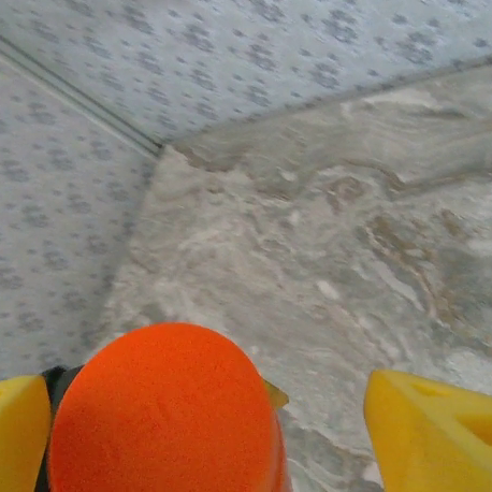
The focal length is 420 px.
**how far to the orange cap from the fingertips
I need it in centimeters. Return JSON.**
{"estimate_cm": 0.9}

